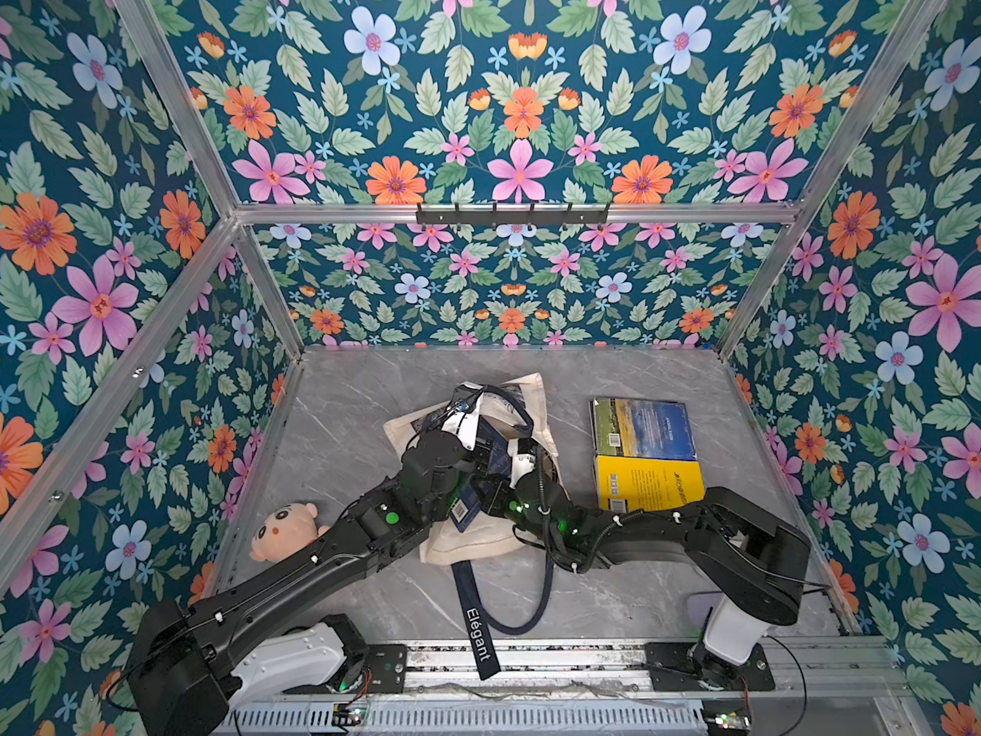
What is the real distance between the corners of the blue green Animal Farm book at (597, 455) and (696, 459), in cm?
20.9
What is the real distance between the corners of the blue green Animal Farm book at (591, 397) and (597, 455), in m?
0.138
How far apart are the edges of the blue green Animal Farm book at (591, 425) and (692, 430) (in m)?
0.220
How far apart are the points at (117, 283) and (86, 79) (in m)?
0.275
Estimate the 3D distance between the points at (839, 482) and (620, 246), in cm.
66.0
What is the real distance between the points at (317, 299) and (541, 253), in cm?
57.1
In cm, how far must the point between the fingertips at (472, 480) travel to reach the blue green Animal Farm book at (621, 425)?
36.7
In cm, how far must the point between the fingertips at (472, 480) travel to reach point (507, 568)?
18.4
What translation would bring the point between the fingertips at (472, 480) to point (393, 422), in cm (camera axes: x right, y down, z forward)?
-16.1, -10.5, 5.4
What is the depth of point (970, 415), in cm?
64.2
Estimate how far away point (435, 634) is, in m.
0.790
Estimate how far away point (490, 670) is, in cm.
74.7
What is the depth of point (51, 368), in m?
0.583
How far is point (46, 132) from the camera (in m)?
0.576
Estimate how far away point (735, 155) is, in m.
0.874
